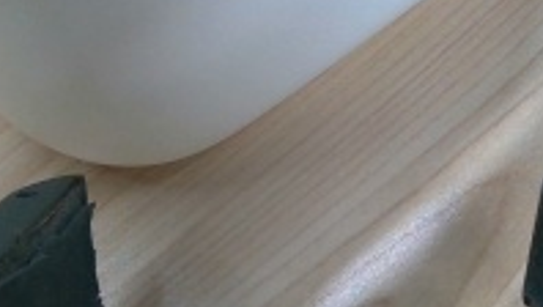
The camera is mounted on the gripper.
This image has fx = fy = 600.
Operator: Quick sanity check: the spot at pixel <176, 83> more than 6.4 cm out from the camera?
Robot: yes
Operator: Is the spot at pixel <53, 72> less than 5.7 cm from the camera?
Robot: no
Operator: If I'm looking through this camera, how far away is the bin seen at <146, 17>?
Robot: 10 cm
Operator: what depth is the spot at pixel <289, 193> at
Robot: 13 cm
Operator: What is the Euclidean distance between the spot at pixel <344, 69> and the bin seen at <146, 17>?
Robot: 6 cm
